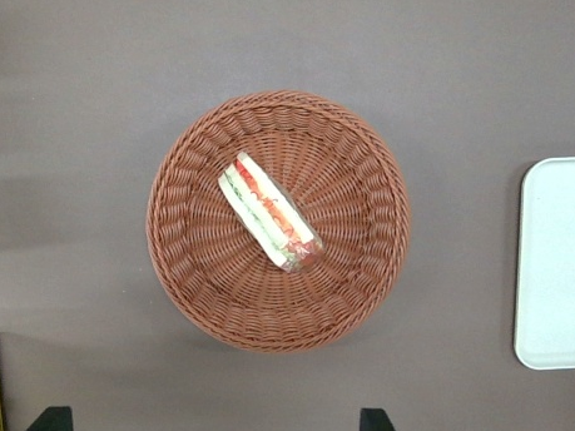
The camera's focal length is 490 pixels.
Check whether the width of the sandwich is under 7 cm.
yes
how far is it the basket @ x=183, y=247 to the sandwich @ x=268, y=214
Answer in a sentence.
The real-world distance between the basket and the sandwich is approximately 13.6 cm.
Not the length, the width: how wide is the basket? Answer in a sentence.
The width of the basket is 29.5 cm.
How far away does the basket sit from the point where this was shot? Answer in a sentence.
The camera depth at the basket is 58.2 cm.
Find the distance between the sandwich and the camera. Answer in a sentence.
The camera is separated from the sandwich by 49.5 cm.
